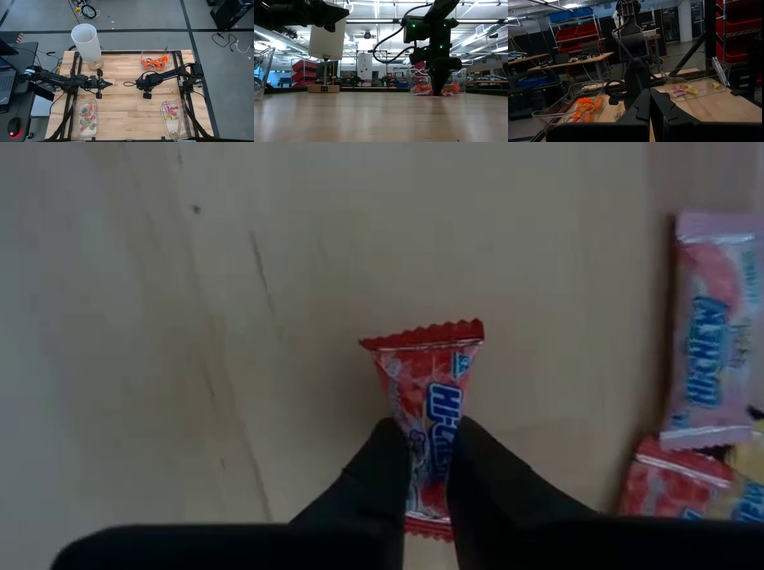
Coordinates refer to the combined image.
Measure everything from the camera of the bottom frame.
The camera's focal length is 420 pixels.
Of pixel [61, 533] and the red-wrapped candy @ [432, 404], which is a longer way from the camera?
pixel [61, 533]
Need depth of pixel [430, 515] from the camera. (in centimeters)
around 9.2 centimeters
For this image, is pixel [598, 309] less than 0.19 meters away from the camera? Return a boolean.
true
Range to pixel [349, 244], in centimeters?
around 10.1 centimeters
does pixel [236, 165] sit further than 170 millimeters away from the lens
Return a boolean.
false
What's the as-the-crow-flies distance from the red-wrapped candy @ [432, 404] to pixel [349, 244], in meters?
around 0.043 meters
